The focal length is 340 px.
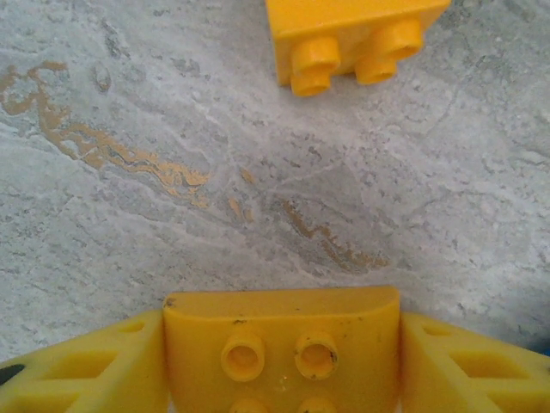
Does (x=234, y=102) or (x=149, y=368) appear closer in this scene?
(x=149, y=368)

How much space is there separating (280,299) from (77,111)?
0.075m

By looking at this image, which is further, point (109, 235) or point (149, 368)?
point (109, 235)

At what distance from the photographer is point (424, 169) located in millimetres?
91

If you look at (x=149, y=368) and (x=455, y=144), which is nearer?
(x=149, y=368)

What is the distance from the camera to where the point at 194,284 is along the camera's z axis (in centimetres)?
9.5

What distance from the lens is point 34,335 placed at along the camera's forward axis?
9.7 centimetres

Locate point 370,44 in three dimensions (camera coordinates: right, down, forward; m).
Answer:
(0.018, -0.032, 0.067)

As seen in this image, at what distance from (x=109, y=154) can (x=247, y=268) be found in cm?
5.0

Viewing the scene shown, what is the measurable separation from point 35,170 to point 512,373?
12.3 cm

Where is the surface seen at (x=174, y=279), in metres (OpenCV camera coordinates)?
(-0.030, 0.020, 0.095)

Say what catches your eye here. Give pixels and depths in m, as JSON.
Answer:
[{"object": "marble table", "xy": [172, 172], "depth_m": 0.092}, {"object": "yellow brick", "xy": [283, 344], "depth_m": 0.075}]

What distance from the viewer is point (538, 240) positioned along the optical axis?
0.299ft

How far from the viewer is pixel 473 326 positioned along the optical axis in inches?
3.69

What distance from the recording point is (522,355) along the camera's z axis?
66 mm

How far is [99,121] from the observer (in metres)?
0.092

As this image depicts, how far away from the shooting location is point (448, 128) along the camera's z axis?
90mm

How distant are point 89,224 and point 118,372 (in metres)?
0.048
